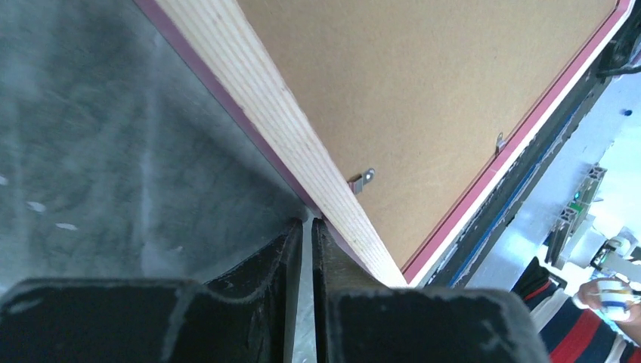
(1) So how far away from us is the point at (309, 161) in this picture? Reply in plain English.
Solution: The distance from the camera to the point at (309, 161) is 12 centimeters.
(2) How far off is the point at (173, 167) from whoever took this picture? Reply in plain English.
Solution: Relative to the camera, the point at (173, 167) sits at a depth of 10 centimeters.
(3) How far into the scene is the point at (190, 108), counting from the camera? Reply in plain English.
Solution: The picture puts the point at (190, 108) at a depth of 10 centimeters.
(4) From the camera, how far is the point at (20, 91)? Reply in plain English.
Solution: The point at (20, 91) lies at roughly 7 centimeters from the camera.
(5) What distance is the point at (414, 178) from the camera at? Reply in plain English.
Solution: The distance from the camera to the point at (414, 178) comes out to 20 centimeters.
